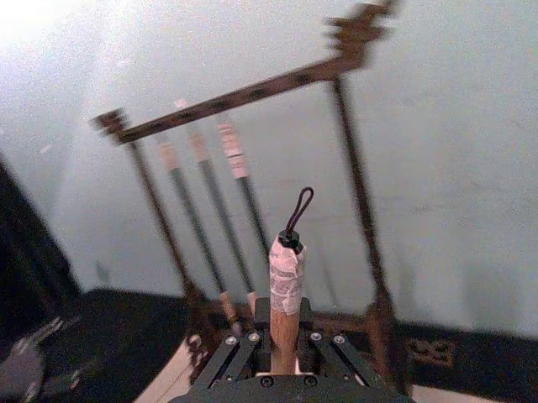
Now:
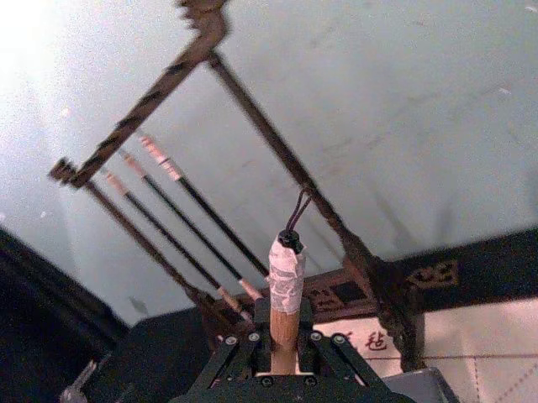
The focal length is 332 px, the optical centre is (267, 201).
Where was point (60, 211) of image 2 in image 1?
[65, 153]
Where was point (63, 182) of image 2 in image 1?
[107, 131]
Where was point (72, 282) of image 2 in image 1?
[42, 226]
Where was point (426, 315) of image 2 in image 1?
[414, 387]
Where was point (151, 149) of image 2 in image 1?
[227, 139]
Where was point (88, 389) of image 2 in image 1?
[45, 346]
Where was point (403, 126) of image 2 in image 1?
[456, 205]
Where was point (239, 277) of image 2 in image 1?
[251, 290]
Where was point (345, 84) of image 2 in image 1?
[420, 147]
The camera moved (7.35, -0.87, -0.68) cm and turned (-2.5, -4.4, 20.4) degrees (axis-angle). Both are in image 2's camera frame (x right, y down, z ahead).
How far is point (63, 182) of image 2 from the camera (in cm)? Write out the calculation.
In image 1: (107, 131)
Lens distortion: small
Without the rotation = (107, 131) rotated by (2.5, 4.4, -20.4) degrees = (120, 173)
Shift in x = 120 - 63 = 57 px
Pixels from centre = 120 - 267 = -147 px
Depth = (focal length * move right - pixels from centre * move ahead) / shift = (332 * 7.35 - (-147) * (-0.68)) / 57 = (2440.2 - 99.96) / 57 = 2340.24 / 57 = 41.1 cm
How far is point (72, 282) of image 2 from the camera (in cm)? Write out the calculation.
In image 1: (42, 226)
Lens distortion: small
Without the rotation = (42, 226) rotated by (2.5, 4.4, -20.4) degrees = (97, 279)
Shift in x = 97 - 72 = 25 px
Pixels from centre = 97 - 267 = -170 px
Depth = (focal length * move right - pixels from centre * move ahead) / shift = (332 * 7.35 - (-170) * (-0.68)) / 25 = (2440.2 - 115.6) / 25 = 2324.6 / 25 = 93.0 cm
